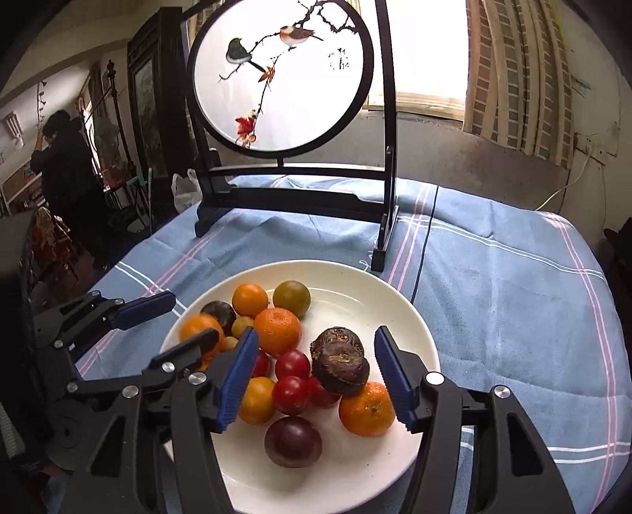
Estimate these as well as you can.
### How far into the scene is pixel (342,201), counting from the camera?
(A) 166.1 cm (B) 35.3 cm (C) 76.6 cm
B

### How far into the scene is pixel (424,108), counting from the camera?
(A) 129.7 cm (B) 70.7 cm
B

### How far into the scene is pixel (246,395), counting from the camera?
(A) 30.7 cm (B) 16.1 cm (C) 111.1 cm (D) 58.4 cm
B

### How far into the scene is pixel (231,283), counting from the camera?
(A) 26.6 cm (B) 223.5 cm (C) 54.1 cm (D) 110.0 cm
A

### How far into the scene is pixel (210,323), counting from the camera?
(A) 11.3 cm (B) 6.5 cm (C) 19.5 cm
C

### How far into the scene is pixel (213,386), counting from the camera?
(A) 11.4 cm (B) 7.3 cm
B

